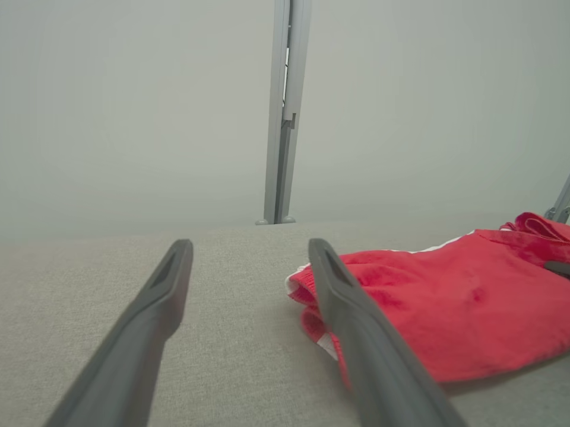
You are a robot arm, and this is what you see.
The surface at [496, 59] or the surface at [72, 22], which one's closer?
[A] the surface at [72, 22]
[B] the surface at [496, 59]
A
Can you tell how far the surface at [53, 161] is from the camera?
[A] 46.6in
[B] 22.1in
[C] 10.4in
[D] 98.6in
B
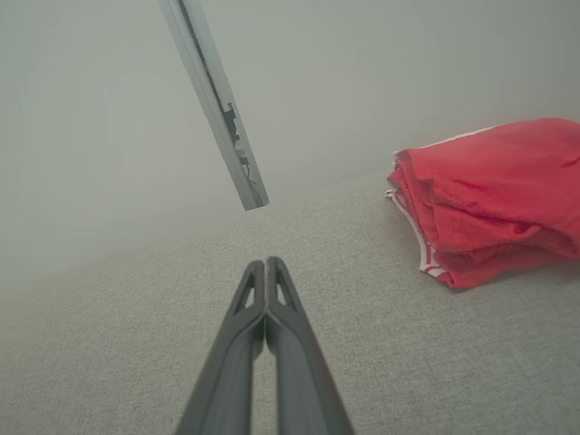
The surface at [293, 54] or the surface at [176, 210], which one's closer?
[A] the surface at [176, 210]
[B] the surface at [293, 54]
B
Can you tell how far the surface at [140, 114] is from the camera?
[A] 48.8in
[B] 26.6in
B
